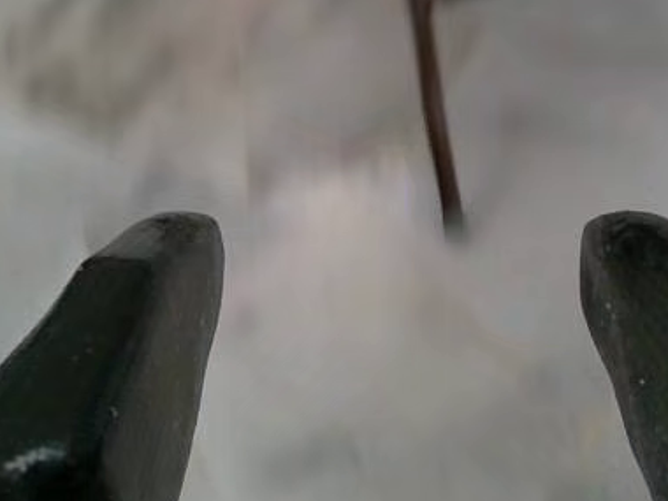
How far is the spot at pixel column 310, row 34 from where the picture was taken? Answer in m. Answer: 0.853
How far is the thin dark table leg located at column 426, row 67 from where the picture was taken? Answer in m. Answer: 0.793
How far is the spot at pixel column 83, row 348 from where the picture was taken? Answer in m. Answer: 0.064
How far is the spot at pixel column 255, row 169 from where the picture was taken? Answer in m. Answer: 0.840
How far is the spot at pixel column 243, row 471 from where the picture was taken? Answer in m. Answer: 0.760
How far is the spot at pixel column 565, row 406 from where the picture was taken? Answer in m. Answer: 0.648
